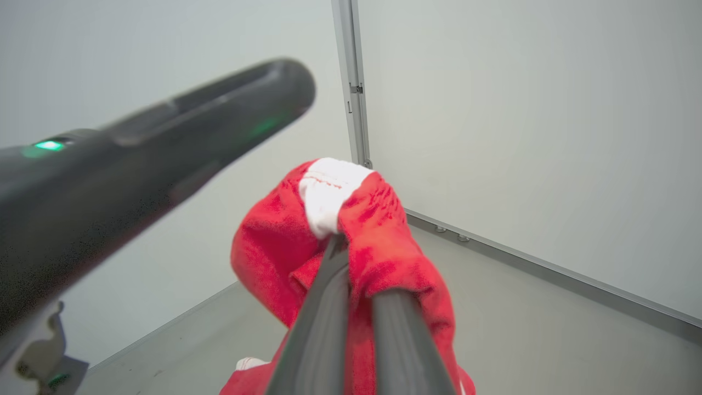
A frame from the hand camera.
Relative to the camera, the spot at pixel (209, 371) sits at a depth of 26.7 in.
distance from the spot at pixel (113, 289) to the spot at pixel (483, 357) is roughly 33.7 in
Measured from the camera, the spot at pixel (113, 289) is 22.6 in away.
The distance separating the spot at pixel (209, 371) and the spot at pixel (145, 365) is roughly 7.9 in.
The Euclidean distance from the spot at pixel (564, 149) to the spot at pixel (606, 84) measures 5.6 in.
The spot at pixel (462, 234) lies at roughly 34.9 in from the camera.
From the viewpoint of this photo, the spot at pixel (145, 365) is 27.8 in away.
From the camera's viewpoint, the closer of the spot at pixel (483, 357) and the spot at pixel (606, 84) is the spot at pixel (606, 84).
